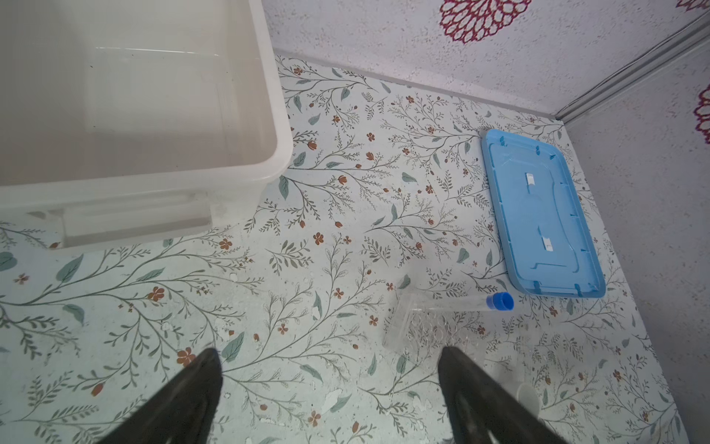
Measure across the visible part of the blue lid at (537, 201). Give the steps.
True size ≈ 33.6 cm
Edge pixels: (521, 136), (561, 296)
Size in pixels = √((561 - 521)² + (296 - 136)²) = 165 px
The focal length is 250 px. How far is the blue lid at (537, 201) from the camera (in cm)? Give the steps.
Depth = focal length × true size / size in pixels = 250 × 33.6 / 165 = 50.9 cm
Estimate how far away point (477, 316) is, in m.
0.41
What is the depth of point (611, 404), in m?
0.44
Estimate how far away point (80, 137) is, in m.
0.32
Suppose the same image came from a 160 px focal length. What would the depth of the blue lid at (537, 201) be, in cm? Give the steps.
Depth = focal length × true size / size in pixels = 160 × 33.6 / 165 = 32.6 cm
